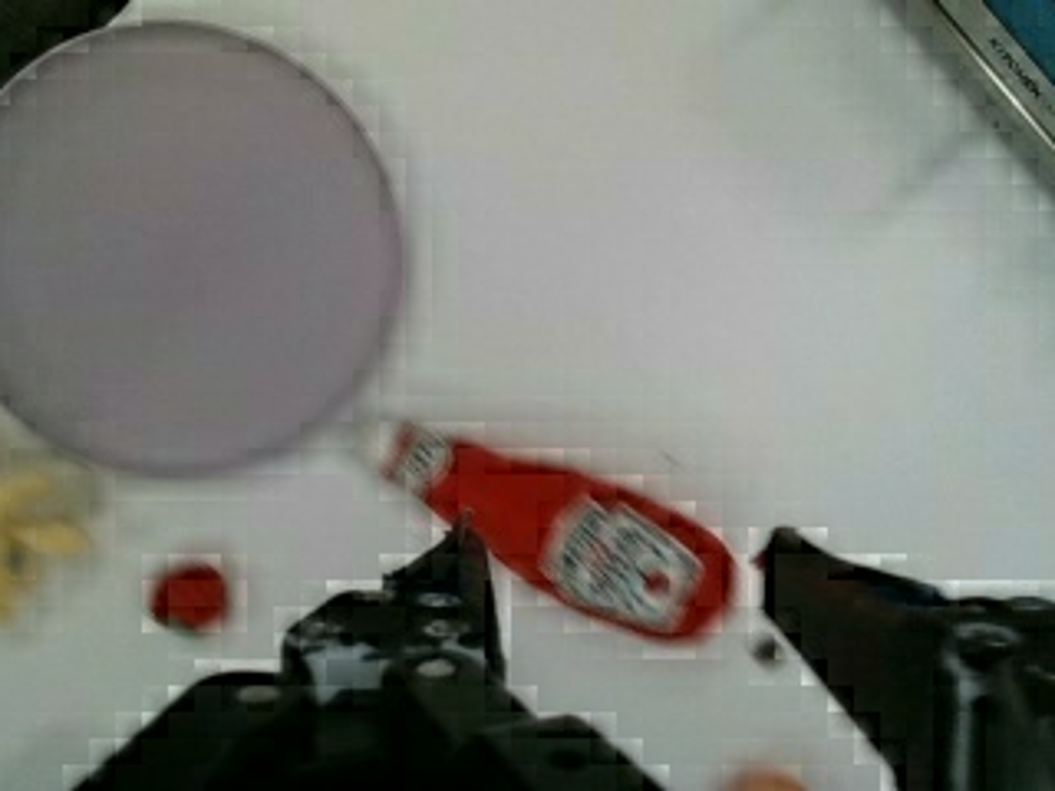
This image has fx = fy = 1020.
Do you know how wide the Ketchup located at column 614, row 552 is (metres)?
0.064
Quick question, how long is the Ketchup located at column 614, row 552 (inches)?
8.0
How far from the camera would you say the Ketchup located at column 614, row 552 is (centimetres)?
54.7
